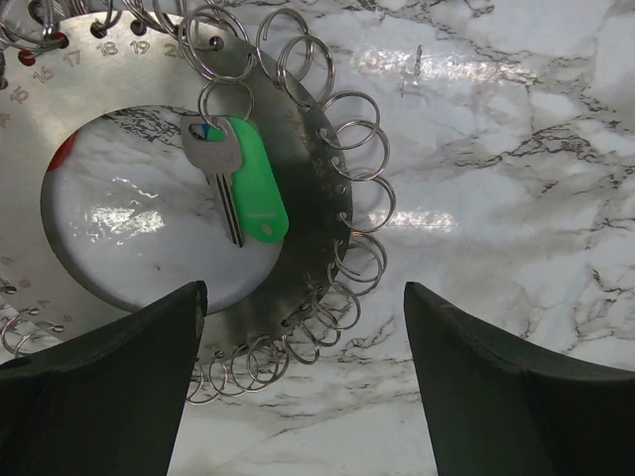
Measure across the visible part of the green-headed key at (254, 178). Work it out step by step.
Real span ~ 1.6 cm
Edges: (232, 186), (272, 173)
Span in the image = sqrt((272 - 232)**2 + (186 - 173)**2) = 42 px
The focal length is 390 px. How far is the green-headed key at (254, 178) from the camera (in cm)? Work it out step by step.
Distance = focal length * real span / span in the image = 390 * 1.6 / 42 = 14.9 cm
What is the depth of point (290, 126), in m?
0.14
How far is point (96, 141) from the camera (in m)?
0.14
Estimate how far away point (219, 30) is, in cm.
12.7
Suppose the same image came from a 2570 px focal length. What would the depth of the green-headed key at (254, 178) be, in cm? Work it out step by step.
Distance = focal length * real span / span in the image = 2570 * 1.6 / 42 = 97.9 cm
